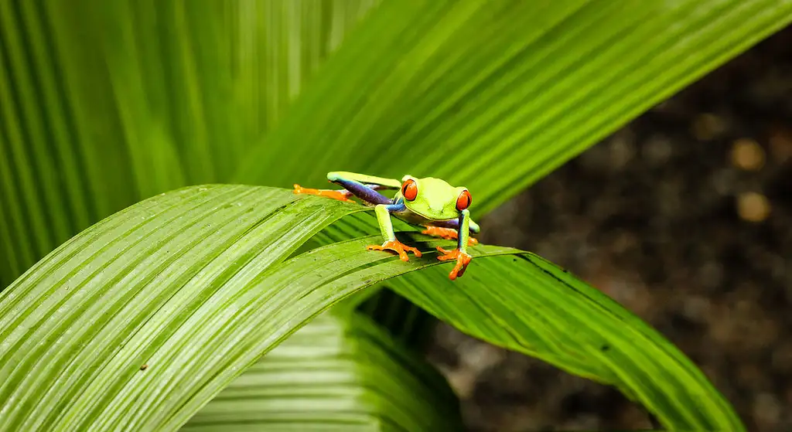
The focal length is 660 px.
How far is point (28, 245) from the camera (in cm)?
22.3
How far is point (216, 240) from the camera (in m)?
0.142
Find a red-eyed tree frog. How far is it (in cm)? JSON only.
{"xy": [411, 209], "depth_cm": 18.8}
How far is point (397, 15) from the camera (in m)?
0.207
